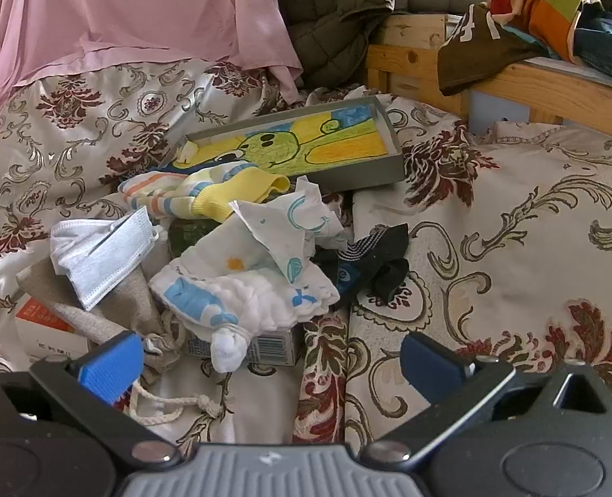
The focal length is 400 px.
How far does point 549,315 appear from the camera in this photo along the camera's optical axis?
27.1 cm

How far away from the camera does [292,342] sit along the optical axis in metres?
0.298

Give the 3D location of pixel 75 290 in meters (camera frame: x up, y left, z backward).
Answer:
(-0.032, 0.165, -0.255)

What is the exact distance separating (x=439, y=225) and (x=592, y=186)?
15.6 centimetres

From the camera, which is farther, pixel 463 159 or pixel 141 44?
pixel 141 44

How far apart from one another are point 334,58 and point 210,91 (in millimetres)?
294

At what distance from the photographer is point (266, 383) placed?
0.287 m

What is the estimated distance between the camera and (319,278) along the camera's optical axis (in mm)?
315

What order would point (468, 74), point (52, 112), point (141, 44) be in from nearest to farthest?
1. point (468, 74)
2. point (52, 112)
3. point (141, 44)

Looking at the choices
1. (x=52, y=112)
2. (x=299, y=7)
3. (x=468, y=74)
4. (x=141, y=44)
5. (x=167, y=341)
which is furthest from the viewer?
(x=141, y=44)

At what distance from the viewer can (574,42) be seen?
0.371 m

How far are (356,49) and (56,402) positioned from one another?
35.54 inches

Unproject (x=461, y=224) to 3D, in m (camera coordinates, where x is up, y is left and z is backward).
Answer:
(0.023, -0.157, -0.383)

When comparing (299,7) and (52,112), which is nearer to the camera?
(52,112)

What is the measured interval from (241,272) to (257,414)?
10.9 cm

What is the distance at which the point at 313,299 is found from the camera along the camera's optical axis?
302 millimetres

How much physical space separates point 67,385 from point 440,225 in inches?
14.15

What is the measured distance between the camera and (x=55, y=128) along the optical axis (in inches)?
25.79

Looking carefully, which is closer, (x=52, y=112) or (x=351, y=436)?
(x=351, y=436)

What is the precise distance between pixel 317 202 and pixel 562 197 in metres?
0.213

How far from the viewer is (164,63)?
82.7 cm

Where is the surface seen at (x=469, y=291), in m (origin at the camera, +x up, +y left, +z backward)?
(-0.038, -0.144, -0.332)

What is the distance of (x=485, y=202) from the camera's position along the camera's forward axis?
0.354m
